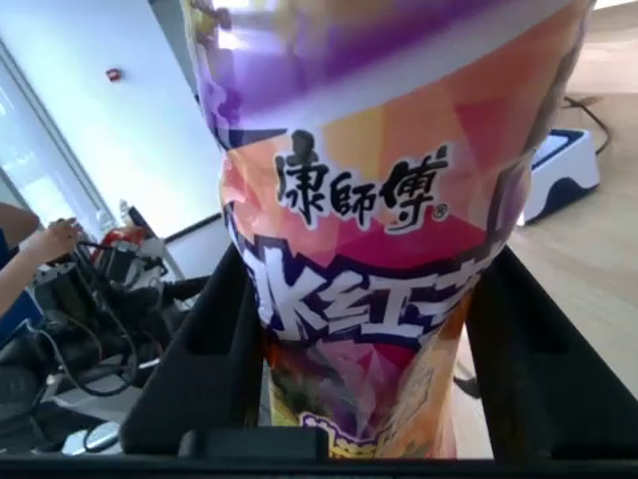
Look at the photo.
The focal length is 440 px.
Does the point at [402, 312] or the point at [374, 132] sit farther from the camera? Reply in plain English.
The point at [402, 312] is more distant.
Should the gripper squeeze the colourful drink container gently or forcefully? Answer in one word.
Gently
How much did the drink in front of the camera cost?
The photo can't tell us what the drink cost.
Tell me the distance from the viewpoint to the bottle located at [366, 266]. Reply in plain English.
Around 7.3 centimetres.
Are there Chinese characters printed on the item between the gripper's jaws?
Yes, Chinese characters are printed on it.
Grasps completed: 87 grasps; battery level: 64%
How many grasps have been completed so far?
So far, 87 grasps have been completed.
